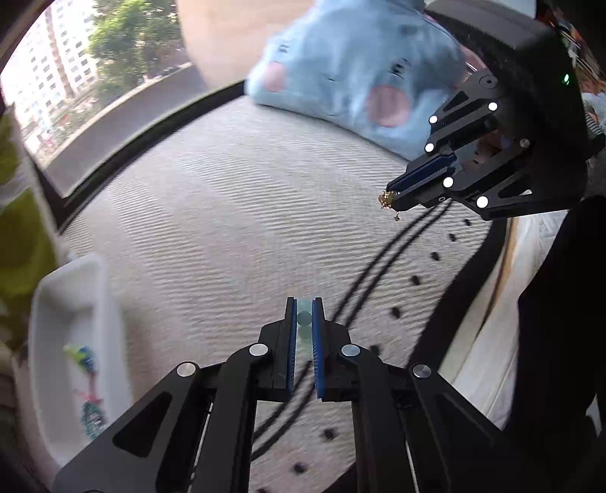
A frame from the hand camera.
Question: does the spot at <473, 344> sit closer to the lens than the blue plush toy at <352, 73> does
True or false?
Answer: True.

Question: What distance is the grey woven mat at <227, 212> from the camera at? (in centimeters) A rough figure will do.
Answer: Approximately 31 centimeters.

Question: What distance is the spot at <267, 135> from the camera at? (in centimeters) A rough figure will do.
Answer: Approximately 41 centimeters.

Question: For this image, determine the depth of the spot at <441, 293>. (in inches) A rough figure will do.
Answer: Approximately 9 inches.

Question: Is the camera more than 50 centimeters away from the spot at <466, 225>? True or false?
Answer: False.

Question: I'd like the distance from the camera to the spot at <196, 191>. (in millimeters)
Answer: Approximately 335 millimeters.

